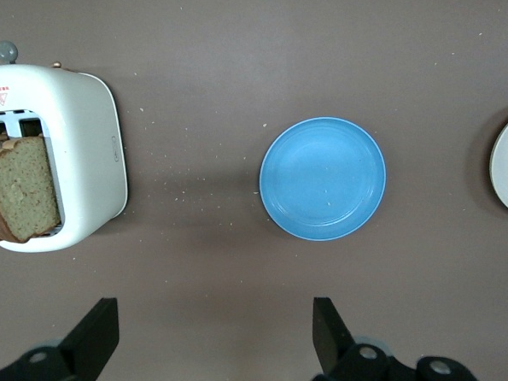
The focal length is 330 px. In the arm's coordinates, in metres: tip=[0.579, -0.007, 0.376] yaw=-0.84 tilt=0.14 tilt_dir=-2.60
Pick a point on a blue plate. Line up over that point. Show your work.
Blue plate: pixel (322, 178)
Spot straight below the gripper: (237, 164)
Offset right in the picture ~ 0.138 m
Offset up in the picture ~ -0.026 m
Picture right, in the arm's axes = (cos(yaw), sin(yaw)) = (cos(-0.84), sin(-0.84)) = (0.667, -0.745)
Picture up, in the arm's axes = (-sin(yaw), cos(yaw)) = (0.745, 0.667)
Move = offset right * picture right + offset up * picture up = 0.138 * (0.667, -0.745) + (-0.026) * (0.745, 0.667) = (0.073, -0.120) m
Goal = tip + move = (0.579, -0.007) + (0.073, -0.120) = (0.652, -0.127) m
Distance to move = sqrt(0.073**2 + (-0.120)**2) = 0.140 m
Lined up before the move (within 0.02 m)? 0.140 >= 0.02, so no
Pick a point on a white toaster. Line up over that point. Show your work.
White toaster: pixel (85, 154)
Spot straight below the gripper: (237, 164)
Offset right in the picture ~ -0.181 m
Offset up in the picture ~ 0.040 m
Picture right, in the arm's axes = (cos(yaw), sin(yaw)) = (cos(-0.84), sin(-0.84)) = (0.667, -0.745)
Picture up, in the arm's axes = (-sin(yaw), cos(yaw)) = (0.745, 0.667)
Move = offset right * picture right + offset up * picture up = -0.181 * (0.667, -0.745) + 0.040 * (0.745, 0.667) = (-0.091, 0.162) m
Goal = tip + move = (0.579, -0.007) + (-0.091, 0.162) = (0.488, 0.155) m
Distance to move = sqrt((-0.091)**2 + 0.162**2) = 0.186 m
Lined up before the move (within 0.02 m)? 0.186 >= 0.02, so no
